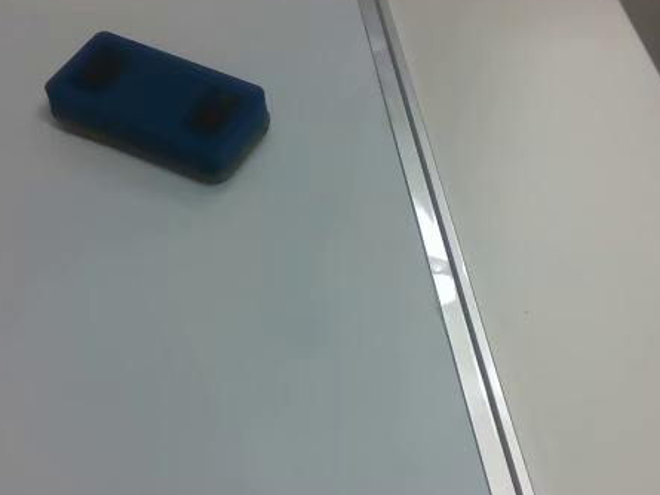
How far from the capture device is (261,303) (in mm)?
424

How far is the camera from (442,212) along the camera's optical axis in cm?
46.2

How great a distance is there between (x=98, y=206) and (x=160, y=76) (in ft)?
0.266

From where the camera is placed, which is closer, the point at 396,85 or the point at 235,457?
the point at 235,457

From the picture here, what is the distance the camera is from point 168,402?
390 millimetres

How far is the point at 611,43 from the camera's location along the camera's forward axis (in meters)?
0.550

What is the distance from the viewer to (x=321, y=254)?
1.452 feet

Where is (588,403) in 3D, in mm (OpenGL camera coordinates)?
(111, -68, -393)

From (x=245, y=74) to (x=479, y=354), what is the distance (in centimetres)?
22.1

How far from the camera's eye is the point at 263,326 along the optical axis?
1.364 ft

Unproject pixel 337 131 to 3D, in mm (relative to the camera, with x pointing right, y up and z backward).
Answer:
(4, 64, -497)

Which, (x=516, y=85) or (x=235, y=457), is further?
(x=516, y=85)

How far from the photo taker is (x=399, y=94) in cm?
51.6

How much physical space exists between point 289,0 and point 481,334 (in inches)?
10.36

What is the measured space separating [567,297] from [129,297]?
0.207m

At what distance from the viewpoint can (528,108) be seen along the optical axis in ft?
1.682

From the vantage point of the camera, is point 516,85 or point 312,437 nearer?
point 312,437

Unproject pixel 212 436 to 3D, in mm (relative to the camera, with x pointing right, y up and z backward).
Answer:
(-49, -80, -380)

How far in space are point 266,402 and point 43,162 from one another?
0.190 metres

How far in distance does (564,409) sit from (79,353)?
0.706 feet

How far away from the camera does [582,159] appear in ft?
1.601
